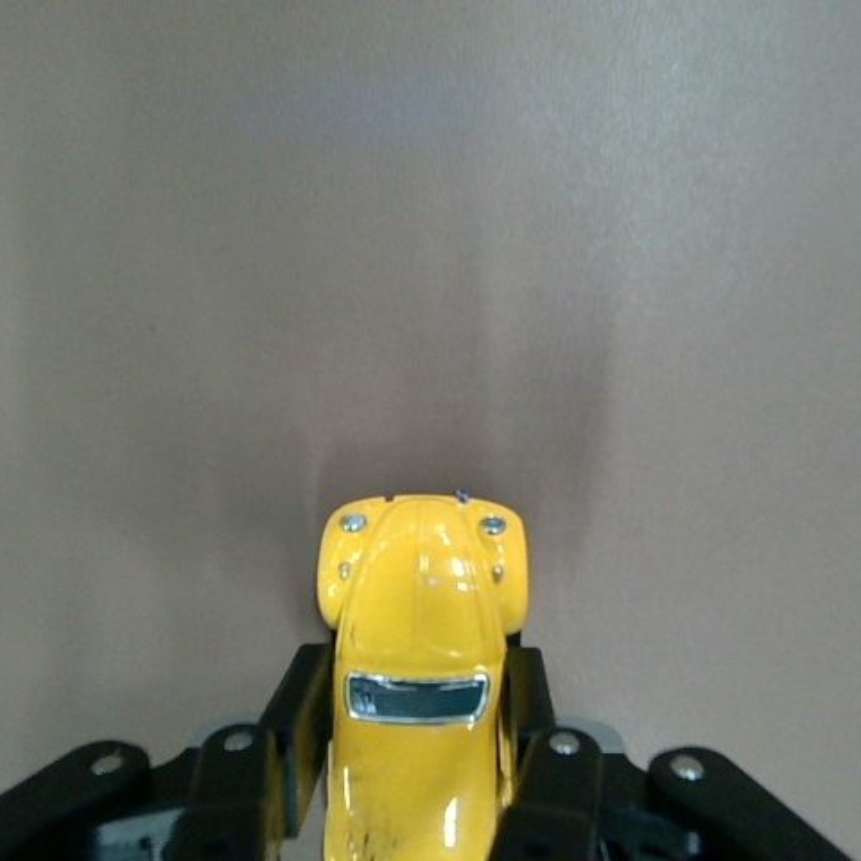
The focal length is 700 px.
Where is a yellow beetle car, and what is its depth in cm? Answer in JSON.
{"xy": [417, 693], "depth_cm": 13.3}
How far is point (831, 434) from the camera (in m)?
0.169
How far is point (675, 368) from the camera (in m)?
0.168
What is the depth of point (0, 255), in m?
0.164
